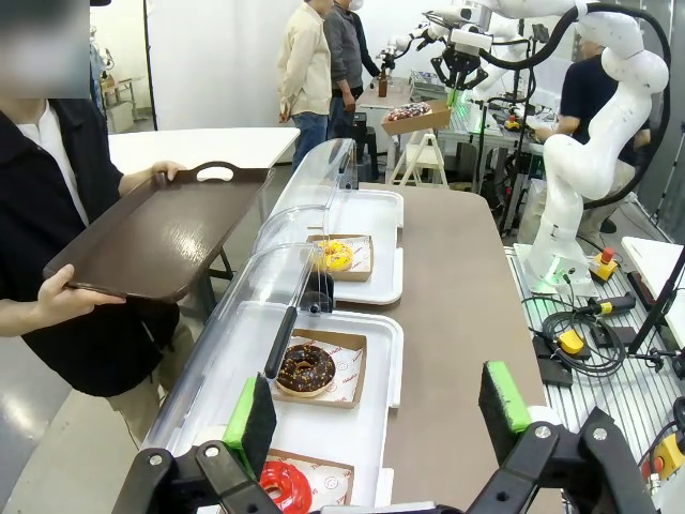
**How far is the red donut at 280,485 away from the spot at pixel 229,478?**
15.6 inches

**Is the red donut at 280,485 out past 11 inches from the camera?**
yep

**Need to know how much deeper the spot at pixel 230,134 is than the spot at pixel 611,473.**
60.2 inches

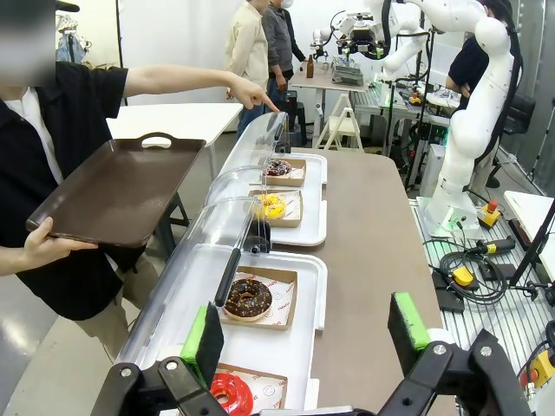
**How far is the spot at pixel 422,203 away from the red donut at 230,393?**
39.3 inches

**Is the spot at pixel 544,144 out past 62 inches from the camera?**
yep

